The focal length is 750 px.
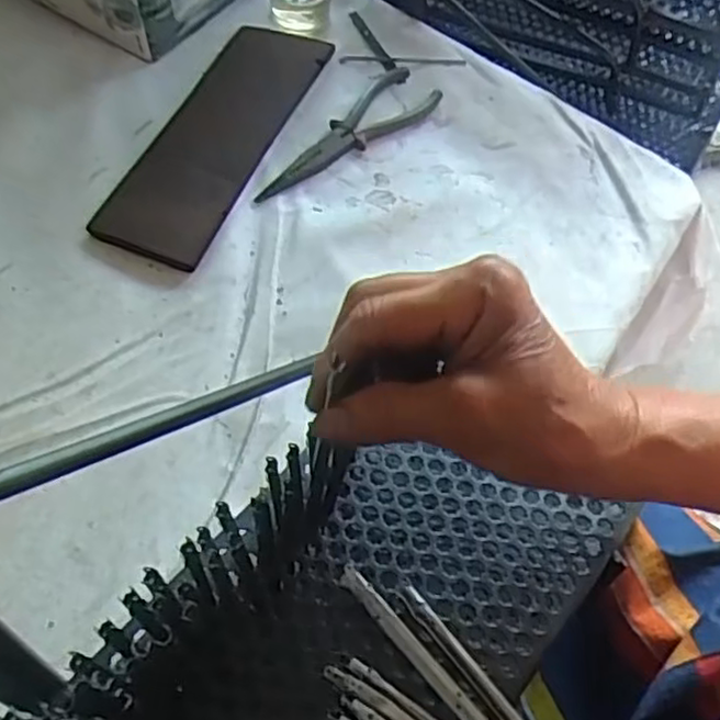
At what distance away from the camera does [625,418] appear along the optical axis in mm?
266

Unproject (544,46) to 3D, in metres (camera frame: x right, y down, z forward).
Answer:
(0.186, -0.315, 0.756)

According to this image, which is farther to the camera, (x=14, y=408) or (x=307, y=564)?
(x=14, y=408)

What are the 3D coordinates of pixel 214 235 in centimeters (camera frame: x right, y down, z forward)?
(-10.3, -8.9, 53.5)

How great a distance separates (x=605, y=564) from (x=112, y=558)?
0.858 ft

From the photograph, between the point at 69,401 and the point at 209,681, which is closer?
the point at 209,681

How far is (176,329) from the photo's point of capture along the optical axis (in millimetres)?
501

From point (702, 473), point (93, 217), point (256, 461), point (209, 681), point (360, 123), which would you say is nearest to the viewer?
point (702, 473)

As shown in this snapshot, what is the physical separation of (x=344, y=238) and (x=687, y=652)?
34.2 centimetres

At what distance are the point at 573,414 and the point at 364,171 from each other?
38.2 centimetres

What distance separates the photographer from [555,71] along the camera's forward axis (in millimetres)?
777

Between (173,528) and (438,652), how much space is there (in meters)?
0.18

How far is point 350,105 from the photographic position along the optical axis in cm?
64.3

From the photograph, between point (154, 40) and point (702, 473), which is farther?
point (154, 40)

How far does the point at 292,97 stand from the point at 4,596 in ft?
1.41

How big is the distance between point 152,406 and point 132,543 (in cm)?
8.8

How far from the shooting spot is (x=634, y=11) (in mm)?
662

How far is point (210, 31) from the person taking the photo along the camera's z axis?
26.43 inches

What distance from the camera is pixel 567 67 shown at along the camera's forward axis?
30.10 inches

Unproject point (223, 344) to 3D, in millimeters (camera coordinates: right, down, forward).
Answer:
(-91, -11, 500)

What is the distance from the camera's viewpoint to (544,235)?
57.0 cm

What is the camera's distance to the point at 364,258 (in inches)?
21.38

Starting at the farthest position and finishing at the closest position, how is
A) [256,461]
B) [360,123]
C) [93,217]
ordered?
[360,123], [93,217], [256,461]
